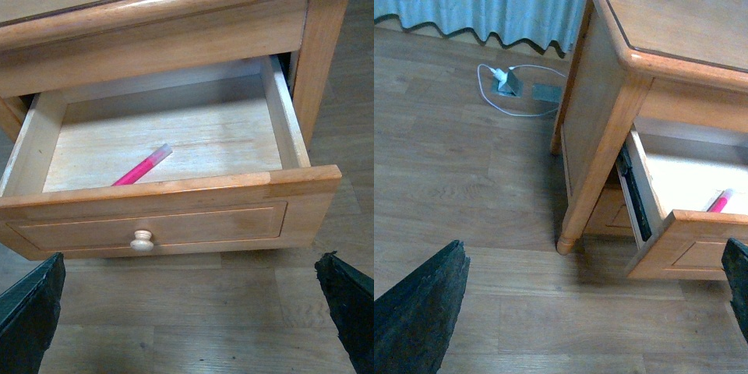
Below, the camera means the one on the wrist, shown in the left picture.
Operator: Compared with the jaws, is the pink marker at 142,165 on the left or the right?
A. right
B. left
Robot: B.
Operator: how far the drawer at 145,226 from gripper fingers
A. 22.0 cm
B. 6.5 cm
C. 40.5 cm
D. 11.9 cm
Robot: A.
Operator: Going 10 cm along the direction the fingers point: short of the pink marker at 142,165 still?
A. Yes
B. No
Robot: A.
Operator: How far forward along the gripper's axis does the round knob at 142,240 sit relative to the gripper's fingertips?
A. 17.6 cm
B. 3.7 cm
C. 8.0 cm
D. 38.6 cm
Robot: A.
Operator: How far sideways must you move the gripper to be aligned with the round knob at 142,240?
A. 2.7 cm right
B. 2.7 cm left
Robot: B.
